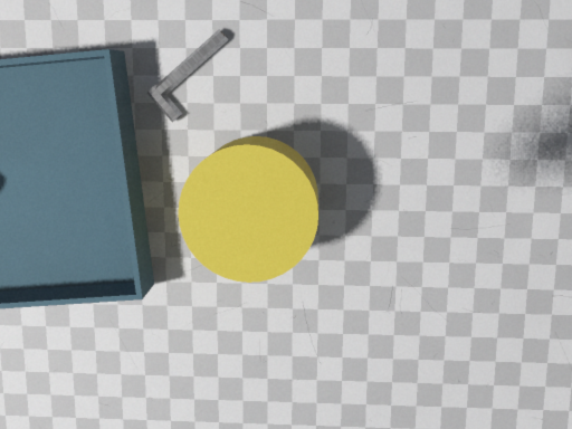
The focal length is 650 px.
For this image, determine the depth of the tray located at (35, 184).
about 31.2 cm
Can you tell how far the hex key located at (183, 73) is from the camera?
about 29.5 cm
How far away does the point at (401, 27) sit from the point where this was shot?
about 29.2 cm
Report the depth value at the cylinder located at (249, 209).
about 27.3 cm
Estimate the real-world distance between the tray located at (35, 184) and the point at (555, 321).
about 26.1 cm
What's the depth of the point at (353, 340) in this frame?
about 32.4 cm
